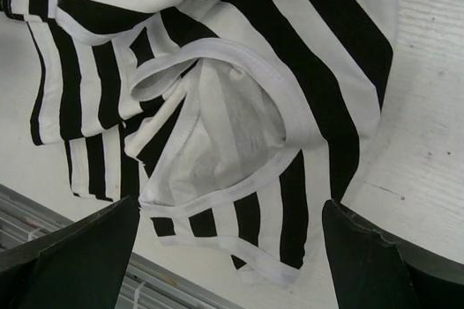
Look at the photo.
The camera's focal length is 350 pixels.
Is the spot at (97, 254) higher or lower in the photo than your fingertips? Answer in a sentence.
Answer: In the photo, the spot at (97, 254) appears lower than the fingertips.
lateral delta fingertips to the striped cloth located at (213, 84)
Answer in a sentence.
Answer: The lateral shift required before the jaws line up with the striped cloth located at (213, 84) is 0.013 meters to the left.
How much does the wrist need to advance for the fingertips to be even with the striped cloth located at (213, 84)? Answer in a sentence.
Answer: The axial distance from the jaws to the striped cloth located at (213, 84) is 0.093 meters.
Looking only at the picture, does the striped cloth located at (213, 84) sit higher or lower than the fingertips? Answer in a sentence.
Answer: In the picture, the striped cloth located at (213, 84) appears higher than the fingertips.
